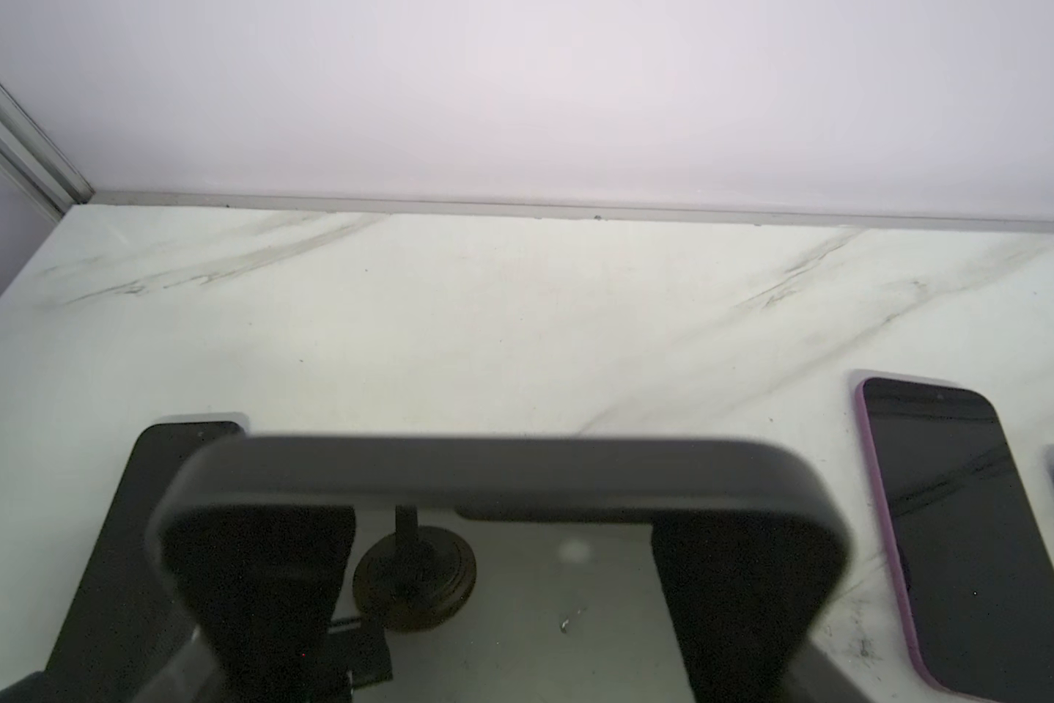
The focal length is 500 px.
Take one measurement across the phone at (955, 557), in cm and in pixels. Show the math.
Real span: about 8.3 cm
Edge pixels: (892, 581), (1037, 528)
Span in the image = sqrt((1037 - 892)^2 + (581 - 528)^2) = 154 px
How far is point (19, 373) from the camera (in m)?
0.366
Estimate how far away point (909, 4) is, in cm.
29.6
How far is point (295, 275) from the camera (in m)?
0.399
